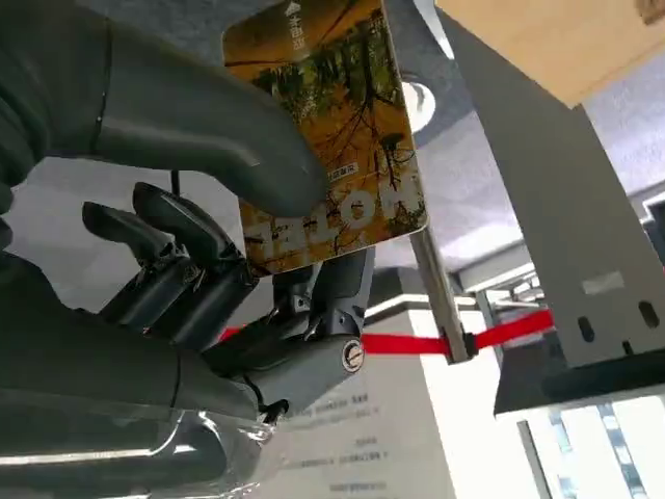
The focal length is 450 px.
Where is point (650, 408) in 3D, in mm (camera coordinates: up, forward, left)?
(-1015, 2899, -2033)

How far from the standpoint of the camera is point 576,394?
2.582 ft

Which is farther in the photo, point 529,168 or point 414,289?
point 414,289

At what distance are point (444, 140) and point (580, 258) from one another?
1.008 m

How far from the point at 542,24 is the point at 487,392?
3280 mm

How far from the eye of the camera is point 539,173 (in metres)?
0.958

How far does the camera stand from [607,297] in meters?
0.832

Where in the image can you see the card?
(329,135)

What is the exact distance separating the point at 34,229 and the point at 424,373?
89.59 inches

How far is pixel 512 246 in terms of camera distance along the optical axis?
3116 millimetres

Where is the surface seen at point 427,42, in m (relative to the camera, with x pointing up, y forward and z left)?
(0.601, 1.310, -0.274)

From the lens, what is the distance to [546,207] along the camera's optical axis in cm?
93.4

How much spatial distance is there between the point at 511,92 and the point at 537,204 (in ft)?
0.936

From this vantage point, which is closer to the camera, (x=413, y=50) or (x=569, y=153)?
(x=569, y=153)

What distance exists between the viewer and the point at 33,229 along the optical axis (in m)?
1.698

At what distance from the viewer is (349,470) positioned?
315.3cm

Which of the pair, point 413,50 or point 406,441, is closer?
point 413,50

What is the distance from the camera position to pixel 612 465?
9.817 ft
